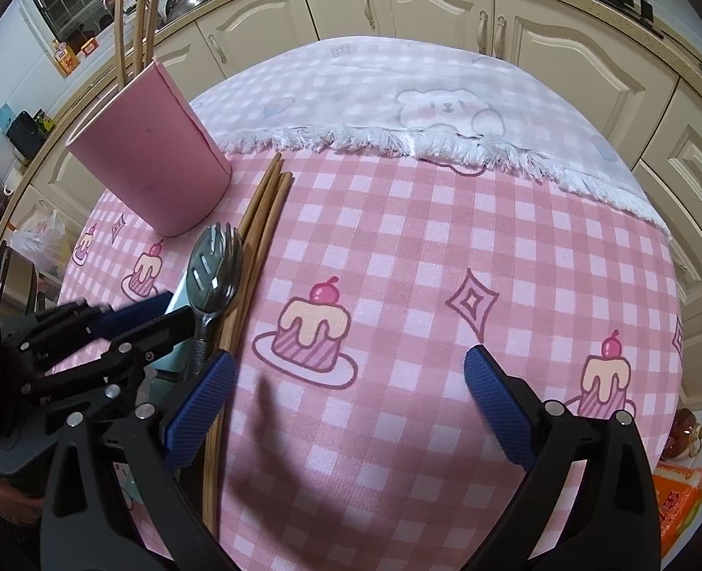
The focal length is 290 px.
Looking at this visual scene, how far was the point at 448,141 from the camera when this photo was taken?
15.6 cm

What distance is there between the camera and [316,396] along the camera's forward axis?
0.410 feet

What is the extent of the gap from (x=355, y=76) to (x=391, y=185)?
14.1 cm

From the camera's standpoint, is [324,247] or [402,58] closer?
[324,247]

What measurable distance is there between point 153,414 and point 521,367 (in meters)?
0.14

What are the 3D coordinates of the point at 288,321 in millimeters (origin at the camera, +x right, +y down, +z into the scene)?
(-31, 18, 141)

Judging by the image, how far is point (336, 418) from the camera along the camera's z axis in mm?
120

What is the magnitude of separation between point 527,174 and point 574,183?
0.03 meters

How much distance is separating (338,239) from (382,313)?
47 mm

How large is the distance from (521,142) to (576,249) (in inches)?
3.16

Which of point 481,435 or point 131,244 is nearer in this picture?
point 481,435

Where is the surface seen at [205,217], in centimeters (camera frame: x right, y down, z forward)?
(-10.4, -4.7, 18.2)

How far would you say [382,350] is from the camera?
0.13m

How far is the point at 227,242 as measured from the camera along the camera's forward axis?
5.38 inches

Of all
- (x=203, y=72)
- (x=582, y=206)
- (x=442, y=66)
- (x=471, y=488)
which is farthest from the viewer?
(x=203, y=72)

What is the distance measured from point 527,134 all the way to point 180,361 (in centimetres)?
26.0

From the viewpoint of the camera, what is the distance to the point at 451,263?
5.31 inches

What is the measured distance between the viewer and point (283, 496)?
109 millimetres

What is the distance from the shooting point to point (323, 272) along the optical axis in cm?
14.7

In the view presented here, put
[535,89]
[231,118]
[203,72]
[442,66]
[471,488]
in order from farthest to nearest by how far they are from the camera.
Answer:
[203,72]
[231,118]
[442,66]
[535,89]
[471,488]

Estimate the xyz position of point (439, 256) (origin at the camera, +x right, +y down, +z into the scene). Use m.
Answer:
(0.044, -0.014, 0.137)

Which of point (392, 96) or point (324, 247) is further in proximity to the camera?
point (392, 96)

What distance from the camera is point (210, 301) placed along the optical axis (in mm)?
130
